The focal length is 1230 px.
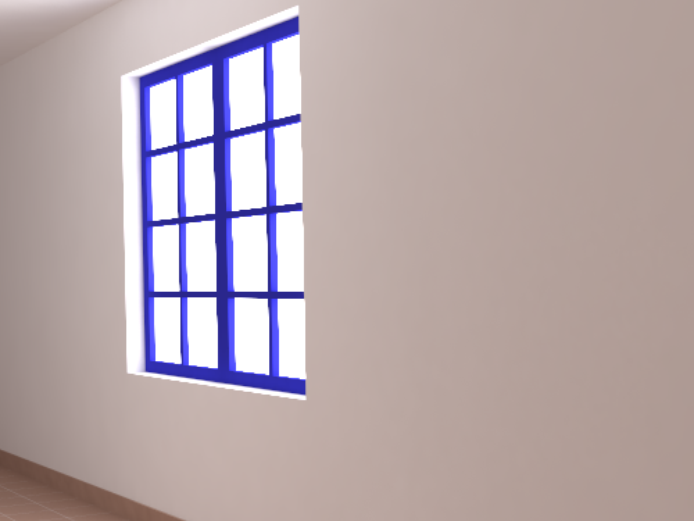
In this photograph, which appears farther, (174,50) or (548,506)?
(174,50)

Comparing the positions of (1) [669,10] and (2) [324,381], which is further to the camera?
(2) [324,381]

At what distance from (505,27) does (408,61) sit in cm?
48

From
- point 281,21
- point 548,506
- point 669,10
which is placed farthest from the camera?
point 281,21

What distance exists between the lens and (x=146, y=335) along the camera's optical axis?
5945mm

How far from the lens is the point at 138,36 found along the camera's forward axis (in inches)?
226

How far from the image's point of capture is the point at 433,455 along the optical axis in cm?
380

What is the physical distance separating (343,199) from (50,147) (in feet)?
10.2

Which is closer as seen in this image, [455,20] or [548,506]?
[548,506]

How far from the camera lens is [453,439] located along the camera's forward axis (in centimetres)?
371

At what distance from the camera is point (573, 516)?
3.27 m

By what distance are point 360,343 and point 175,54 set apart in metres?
1.90

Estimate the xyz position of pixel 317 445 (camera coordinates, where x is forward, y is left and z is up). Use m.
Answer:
(4.39, 0.11, -0.66)

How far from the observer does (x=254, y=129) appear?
4.98 metres

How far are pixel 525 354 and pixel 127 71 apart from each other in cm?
311

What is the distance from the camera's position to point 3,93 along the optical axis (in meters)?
7.57

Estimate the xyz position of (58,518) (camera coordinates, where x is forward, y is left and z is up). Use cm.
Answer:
(594, 141, -126)

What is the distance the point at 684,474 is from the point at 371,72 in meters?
1.76

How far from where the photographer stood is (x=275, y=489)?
4661 millimetres

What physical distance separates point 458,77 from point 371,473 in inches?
52.9

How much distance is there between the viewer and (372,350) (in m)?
4.08

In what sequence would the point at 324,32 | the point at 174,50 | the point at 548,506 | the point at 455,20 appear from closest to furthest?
the point at 548,506 < the point at 455,20 < the point at 324,32 < the point at 174,50

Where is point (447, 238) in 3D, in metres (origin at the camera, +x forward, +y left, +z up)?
(3.73, -0.30, 0.07)
